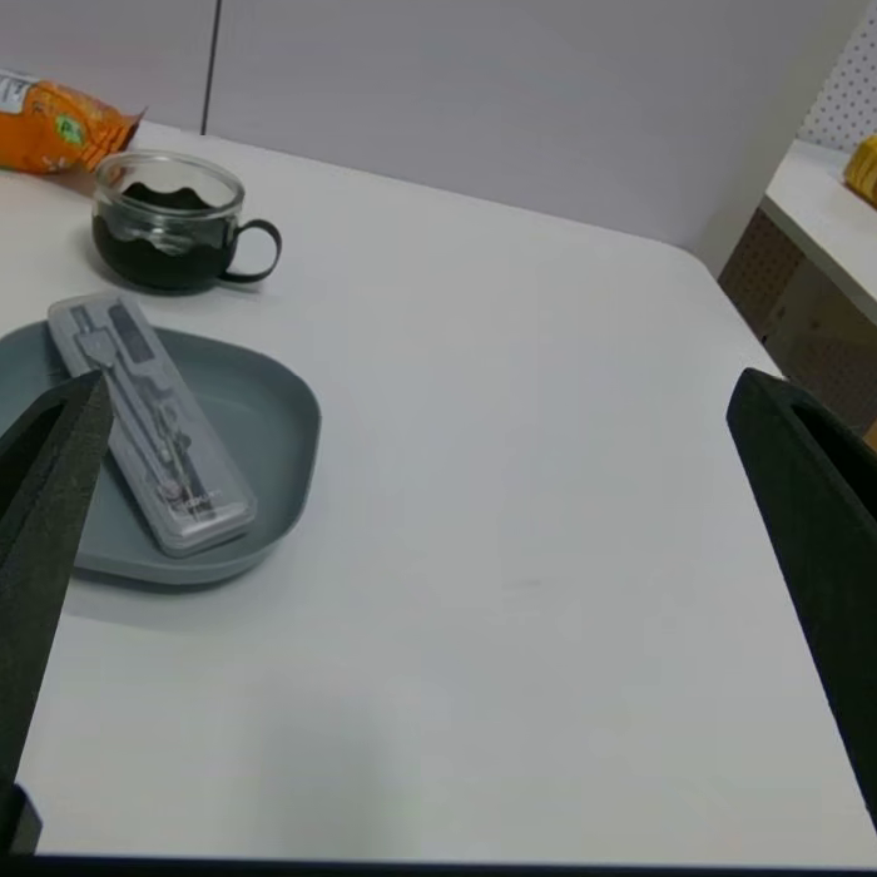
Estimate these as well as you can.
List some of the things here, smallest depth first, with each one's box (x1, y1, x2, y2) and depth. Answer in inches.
1. gray plastic case: [46, 293, 257, 556]; 11.4 in
2. glass cup: [91, 150, 282, 292]; 15.1 in

